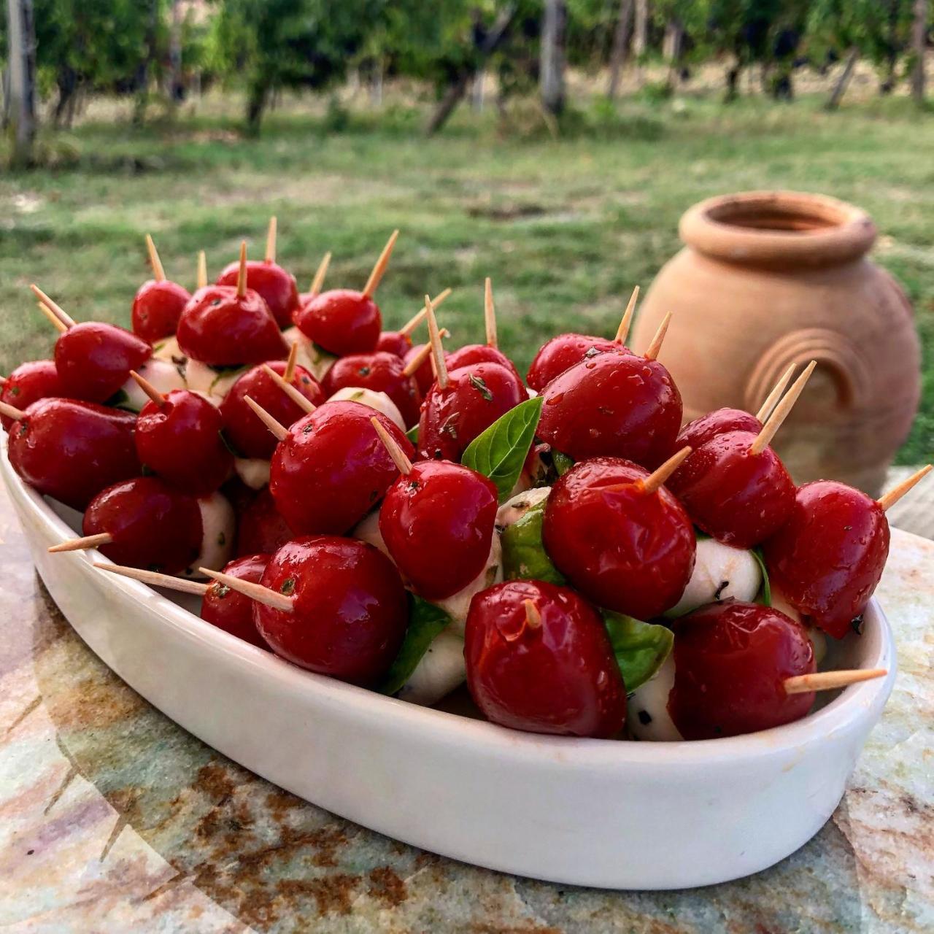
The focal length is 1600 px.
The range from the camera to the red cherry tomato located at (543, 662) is 30.1 centimetres.
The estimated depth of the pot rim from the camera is 70.3 centimetres.
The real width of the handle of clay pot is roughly 4.8 centimetres.
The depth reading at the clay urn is 67.1 centimetres.
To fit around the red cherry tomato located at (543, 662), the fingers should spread 2.9 centimetres.
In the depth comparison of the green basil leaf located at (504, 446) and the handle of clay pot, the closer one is the green basil leaf.
